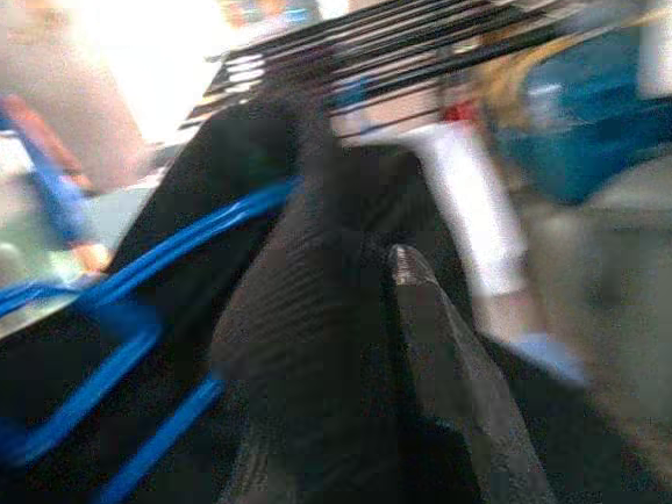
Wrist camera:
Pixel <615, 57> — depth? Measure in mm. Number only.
841

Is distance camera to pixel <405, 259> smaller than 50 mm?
no

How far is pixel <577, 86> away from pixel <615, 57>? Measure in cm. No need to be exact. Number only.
9

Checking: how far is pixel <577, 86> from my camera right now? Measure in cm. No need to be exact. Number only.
83

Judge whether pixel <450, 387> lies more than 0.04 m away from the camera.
yes

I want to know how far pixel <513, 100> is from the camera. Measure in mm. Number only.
1003

